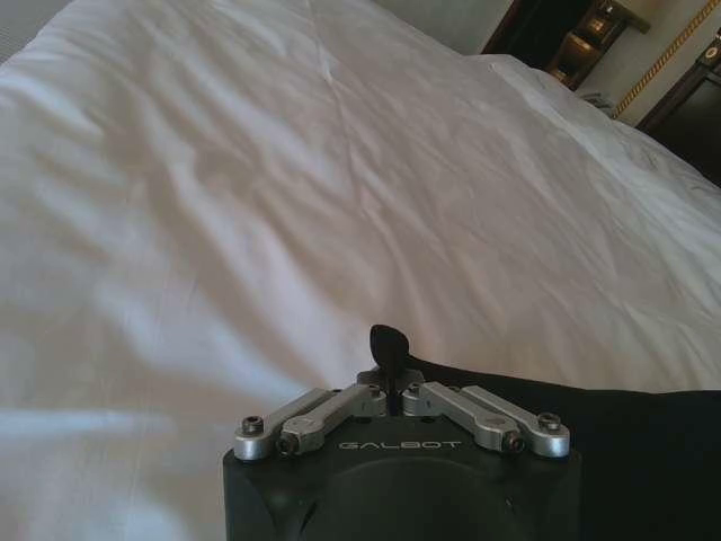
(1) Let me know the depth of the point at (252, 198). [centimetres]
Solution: It's roughly 34 cm from the lens.
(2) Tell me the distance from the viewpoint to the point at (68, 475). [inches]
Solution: Approximately 6 in.
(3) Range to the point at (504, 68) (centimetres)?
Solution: About 158 cm from the camera.
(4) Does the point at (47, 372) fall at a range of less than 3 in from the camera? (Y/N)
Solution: N
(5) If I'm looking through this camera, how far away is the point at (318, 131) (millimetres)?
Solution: 463 mm or so.
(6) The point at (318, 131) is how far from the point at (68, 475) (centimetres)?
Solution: Roughly 38 cm.
